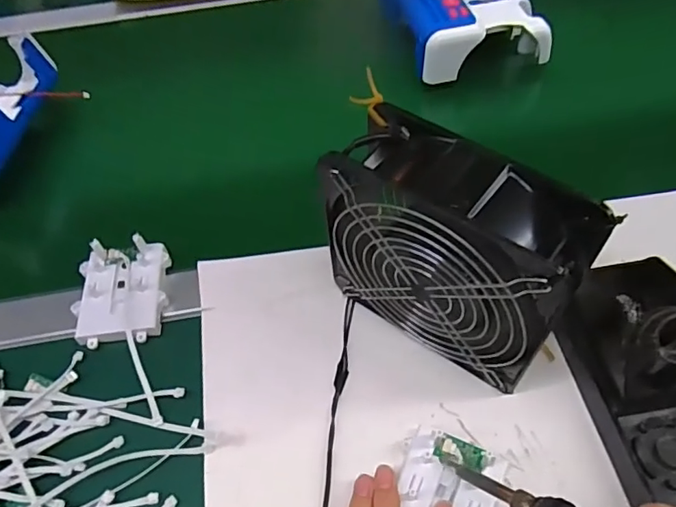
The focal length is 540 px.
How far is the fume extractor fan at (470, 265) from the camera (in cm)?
33.8
